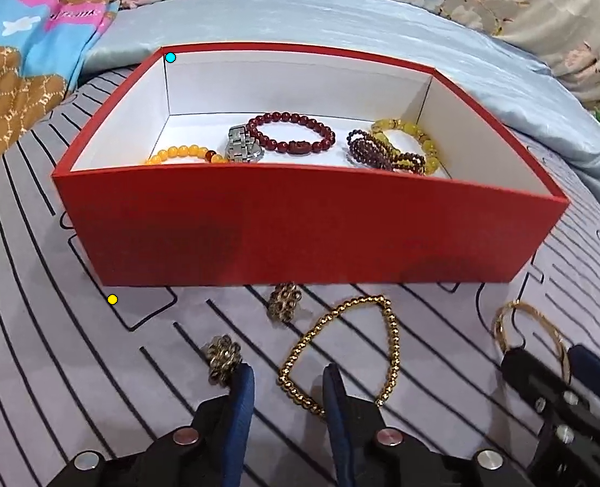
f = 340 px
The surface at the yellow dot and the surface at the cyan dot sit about 20cm from each other.
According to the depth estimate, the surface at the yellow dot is 14cm from the camera.
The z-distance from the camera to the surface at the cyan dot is 22cm.
